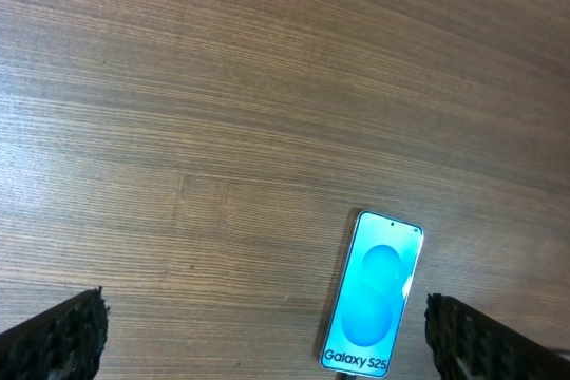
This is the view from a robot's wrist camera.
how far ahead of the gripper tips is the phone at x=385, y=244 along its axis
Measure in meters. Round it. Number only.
0.19
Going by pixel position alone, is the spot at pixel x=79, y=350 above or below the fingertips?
below
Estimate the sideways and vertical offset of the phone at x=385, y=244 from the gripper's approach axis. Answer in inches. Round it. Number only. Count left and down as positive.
(-4, 4)
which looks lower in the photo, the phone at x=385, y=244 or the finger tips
the finger tips
